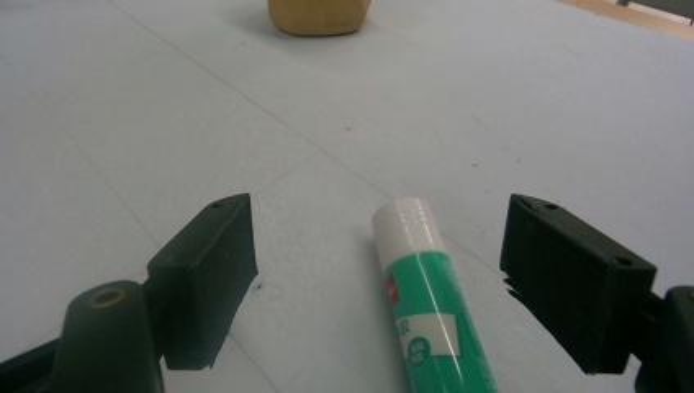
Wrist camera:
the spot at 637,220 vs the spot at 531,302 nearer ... spot at 531,302
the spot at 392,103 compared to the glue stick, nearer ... glue stick
